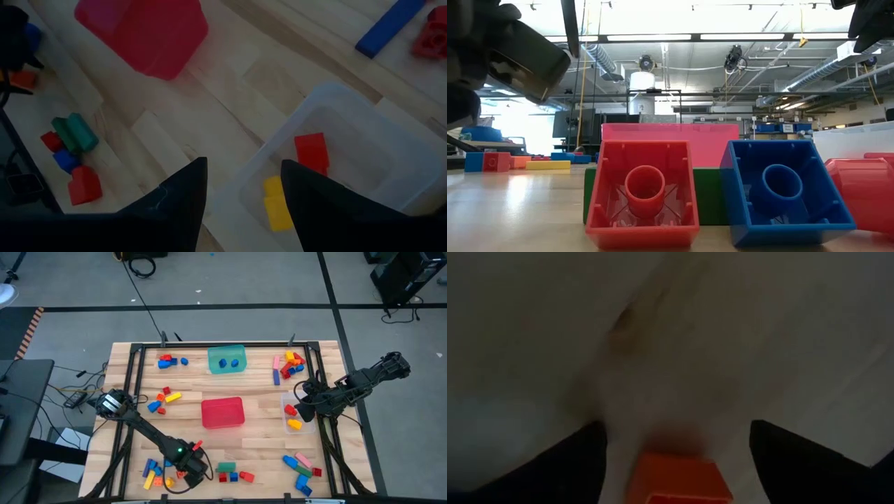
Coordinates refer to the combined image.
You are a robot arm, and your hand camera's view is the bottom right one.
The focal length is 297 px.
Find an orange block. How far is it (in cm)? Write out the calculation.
Pixel: (675, 499)
Opposite edges: (625, 495), (732, 495)
Apparent size = 732 − 625 = 107 px
Actual size ≈ 4.2 cm
Depth = focal length × actual size ÷ apparent size = 297 × 4.2 ÷ 107 = 11.7 cm
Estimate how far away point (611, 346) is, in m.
0.09
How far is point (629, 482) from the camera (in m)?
0.12
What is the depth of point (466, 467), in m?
0.11
